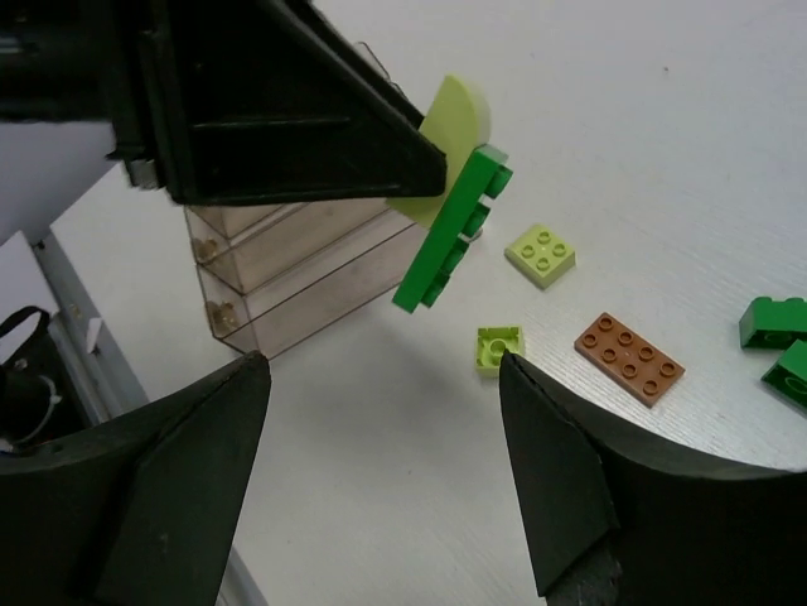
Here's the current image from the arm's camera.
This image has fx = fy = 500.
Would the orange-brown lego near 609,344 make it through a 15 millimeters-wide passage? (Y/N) N.
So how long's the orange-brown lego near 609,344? Roughly 62 millimeters.
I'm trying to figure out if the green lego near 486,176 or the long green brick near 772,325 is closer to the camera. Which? The green lego.
